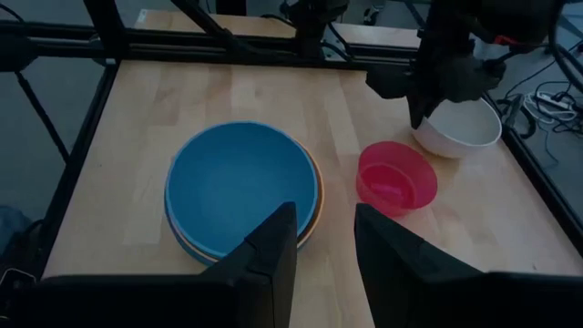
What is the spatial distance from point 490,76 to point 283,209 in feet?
1.265

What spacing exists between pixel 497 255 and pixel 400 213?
15.5cm

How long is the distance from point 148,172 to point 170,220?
7.09 inches

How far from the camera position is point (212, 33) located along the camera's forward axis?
53.9 cm

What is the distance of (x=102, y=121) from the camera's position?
464 mm

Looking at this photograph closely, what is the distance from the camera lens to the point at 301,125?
0.519 metres

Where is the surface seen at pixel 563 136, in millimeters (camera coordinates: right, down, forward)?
(1673, -183, 1828)

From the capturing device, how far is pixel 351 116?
550 millimetres

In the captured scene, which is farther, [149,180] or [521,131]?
[521,131]

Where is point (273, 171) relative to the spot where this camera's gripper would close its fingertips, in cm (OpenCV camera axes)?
(-3.5, -1.2, 22.8)

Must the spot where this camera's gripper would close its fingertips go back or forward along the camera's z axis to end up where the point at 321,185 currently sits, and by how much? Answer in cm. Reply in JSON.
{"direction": "forward", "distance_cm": 22.2}

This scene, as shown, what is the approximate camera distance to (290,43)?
2.050 feet

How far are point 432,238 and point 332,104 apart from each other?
0.952ft

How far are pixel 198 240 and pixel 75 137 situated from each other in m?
0.357

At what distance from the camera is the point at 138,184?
407 mm

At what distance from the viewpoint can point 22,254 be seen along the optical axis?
312 mm

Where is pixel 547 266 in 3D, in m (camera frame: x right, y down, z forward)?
(0.364, 0.145, 0.422)

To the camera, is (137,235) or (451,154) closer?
(137,235)

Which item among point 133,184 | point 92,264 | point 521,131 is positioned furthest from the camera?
point 521,131

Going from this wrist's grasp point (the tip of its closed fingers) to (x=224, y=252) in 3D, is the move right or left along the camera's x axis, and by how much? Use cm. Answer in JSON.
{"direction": "left", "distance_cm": 7.6}

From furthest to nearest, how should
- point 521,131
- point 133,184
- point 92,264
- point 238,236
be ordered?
point 521,131
point 133,184
point 92,264
point 238,236

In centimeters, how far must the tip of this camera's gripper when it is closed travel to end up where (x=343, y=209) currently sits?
33.0

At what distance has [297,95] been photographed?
1.847 ft

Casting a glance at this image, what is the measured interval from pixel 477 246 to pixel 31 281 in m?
0.552

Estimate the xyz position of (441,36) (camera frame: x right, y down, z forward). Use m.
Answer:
(0.186, -0.163, 0.373)

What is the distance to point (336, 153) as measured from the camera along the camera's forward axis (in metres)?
0.492

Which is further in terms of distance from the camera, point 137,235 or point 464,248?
point 464,248
